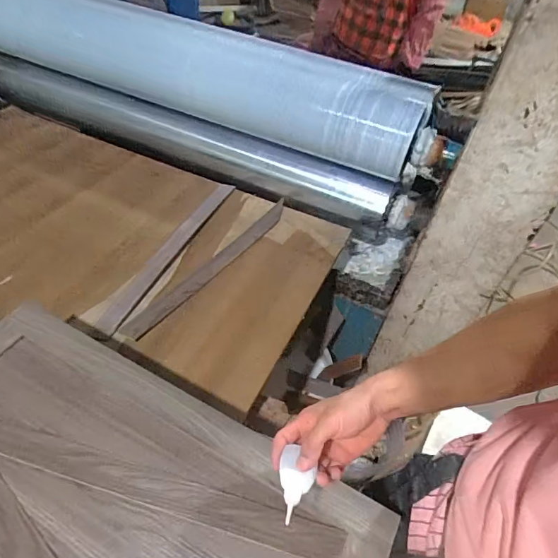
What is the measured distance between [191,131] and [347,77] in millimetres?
454

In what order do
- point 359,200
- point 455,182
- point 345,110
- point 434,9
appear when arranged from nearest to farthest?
1. point 455,182
2. point 345,110
3. point 359,200
4. point 434,9

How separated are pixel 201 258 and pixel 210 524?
0.57 metres

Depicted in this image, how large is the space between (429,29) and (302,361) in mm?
1252

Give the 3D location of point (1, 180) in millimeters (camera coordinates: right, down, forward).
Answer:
(-773, -272, 1154)

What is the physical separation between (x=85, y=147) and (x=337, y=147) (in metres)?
0.75

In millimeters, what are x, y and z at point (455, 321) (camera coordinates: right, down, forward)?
(404, 97, 932)

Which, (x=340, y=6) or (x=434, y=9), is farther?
(x=340, y=6)

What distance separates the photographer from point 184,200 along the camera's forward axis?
1.09 m

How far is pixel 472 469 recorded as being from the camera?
39.1 cm

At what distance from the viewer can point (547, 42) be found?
22.56 inches

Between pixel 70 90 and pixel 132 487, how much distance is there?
1200 mm

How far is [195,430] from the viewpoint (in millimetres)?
553

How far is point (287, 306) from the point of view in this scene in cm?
87.4

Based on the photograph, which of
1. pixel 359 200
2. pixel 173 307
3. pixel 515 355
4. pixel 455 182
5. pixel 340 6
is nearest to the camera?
pixel 515 355

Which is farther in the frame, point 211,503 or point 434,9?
point 434,9

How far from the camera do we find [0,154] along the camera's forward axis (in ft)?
3.79

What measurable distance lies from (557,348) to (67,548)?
563 millimetres

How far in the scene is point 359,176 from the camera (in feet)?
3.39

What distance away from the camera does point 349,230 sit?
3.380 ft

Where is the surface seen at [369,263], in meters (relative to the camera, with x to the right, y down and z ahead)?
(0.249, -0.040, 1.126)

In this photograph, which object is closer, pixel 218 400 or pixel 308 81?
pixel 218 400

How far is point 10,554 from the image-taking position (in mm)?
444
